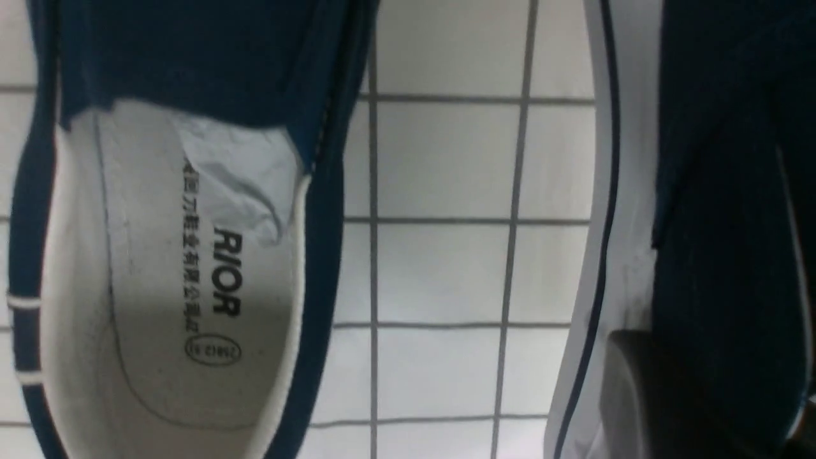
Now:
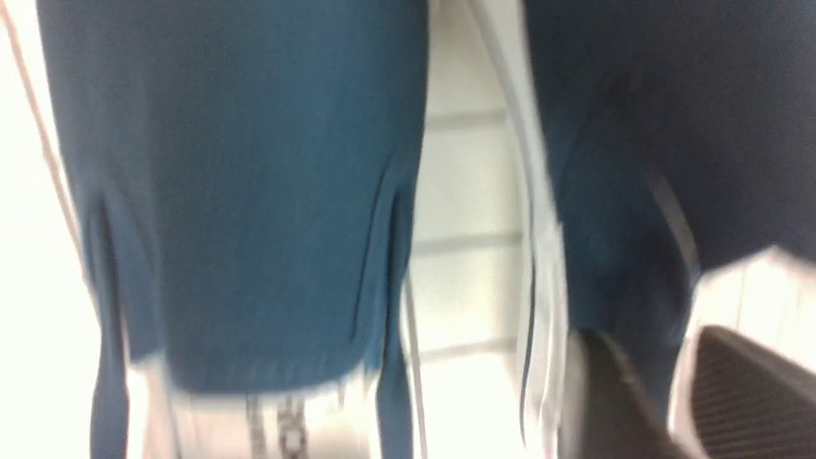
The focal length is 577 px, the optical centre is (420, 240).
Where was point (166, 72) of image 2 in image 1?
out of view
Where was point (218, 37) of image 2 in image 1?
out of view
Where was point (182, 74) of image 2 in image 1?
out of view
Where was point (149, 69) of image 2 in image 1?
out of view
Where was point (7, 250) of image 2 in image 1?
out of view
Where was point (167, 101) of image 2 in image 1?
out of view
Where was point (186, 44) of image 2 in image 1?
out of view
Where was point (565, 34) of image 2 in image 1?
out of view
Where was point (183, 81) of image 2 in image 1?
out of view
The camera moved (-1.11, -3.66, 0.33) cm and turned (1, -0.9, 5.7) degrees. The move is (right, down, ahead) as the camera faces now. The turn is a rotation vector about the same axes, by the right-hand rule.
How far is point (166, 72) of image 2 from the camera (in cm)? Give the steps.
Same point in image 1: out of view, so can't triangulate
Depth ≈ 15.4 cm
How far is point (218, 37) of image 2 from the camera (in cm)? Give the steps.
Same point in image 1: out of view, so can't triangulate
Depth ≈ 15.3 cm
